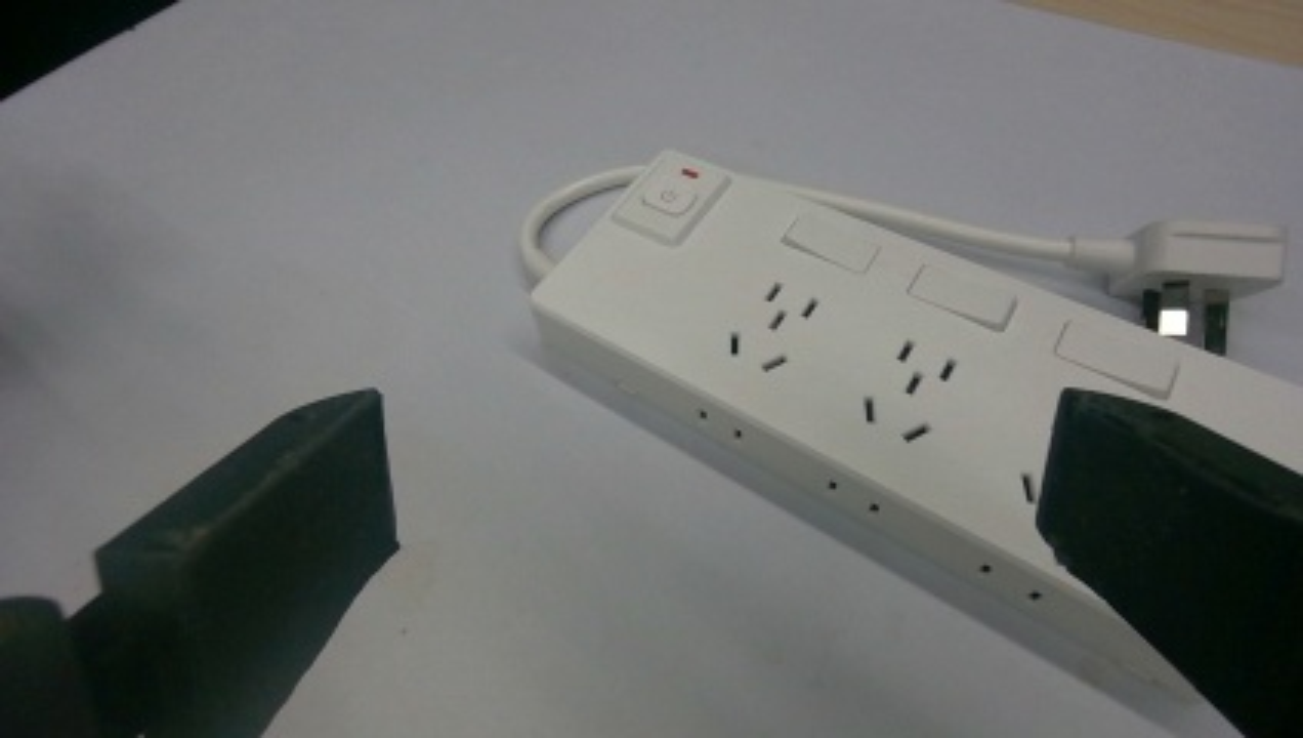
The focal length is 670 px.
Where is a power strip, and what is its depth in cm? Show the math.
Position in the image: (849, 352)
Opposite edges: (852, 517), (973, 264)
Size in pixels = √((973 - 852)² + (517 - 264)²) = 280 px
Real size ≈ 8.9 cm
Distance from the camera = focal length · real size / size in pixels = 670 · 8.9 / 280 = 21.3 cm
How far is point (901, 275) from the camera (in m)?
0.21
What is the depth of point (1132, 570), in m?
0.08
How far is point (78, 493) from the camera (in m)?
0.23
